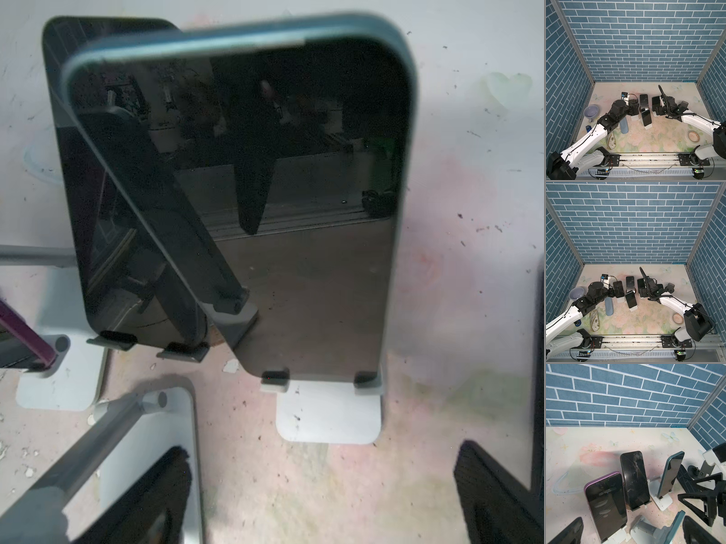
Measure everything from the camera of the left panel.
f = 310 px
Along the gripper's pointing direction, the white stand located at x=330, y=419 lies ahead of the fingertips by 8 centimeters.
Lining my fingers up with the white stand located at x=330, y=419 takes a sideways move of 1 centimeter right.
